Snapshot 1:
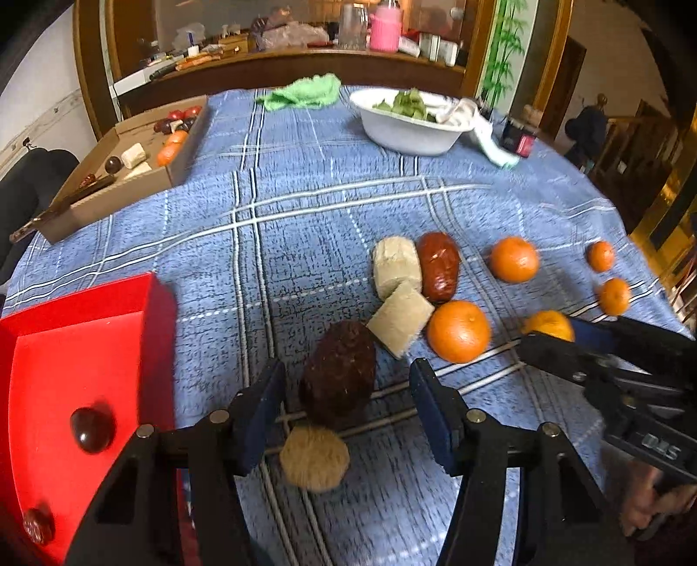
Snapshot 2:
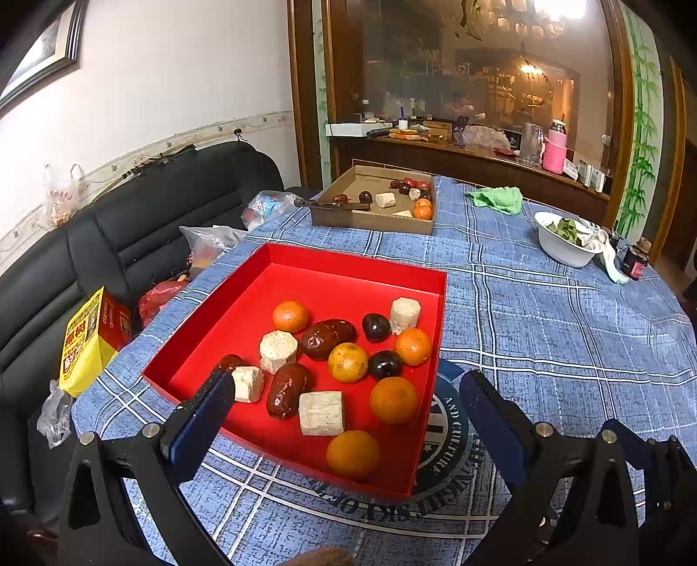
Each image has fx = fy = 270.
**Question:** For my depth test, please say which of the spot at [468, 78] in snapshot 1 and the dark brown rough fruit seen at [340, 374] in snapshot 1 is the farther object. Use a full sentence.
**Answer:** Looking at the spot at [468, 78] in snapshot 1 and the dark brown rough fruit seen at [340, 374] in snapshot 1, the one further back is the spot at [468, 78] in snapshot 1.

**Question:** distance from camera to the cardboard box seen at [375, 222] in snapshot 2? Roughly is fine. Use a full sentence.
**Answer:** Measured from the camera, the cardboard box seen at [375, 222] in snapshot 2 is 41 centimeters away.

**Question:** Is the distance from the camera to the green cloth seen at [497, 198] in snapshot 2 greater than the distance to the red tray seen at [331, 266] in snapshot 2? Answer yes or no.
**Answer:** yes

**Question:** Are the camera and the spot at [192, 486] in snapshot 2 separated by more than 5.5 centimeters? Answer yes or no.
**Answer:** yes

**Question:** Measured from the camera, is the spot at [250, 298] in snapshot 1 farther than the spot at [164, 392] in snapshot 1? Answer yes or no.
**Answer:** yes

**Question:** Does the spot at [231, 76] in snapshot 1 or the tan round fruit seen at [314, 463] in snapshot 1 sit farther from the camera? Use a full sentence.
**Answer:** Checking the spot at [231, 76] in snapshot 1 against the tan round fruit seen at [314, 463] in snapshot 1, the farther from the camera turns out to be the spot at [231, 76] in snapshot 1.

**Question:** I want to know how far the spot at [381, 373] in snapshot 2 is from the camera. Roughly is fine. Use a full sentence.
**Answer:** The range from the camera to the spot at [381, 373] in snapshot 2 is 21 centimeters.

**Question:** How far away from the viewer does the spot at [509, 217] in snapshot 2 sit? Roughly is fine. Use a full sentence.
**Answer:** The camera is separated from the spot at [509, 217] in snapshot 2 by 50 centimeters.

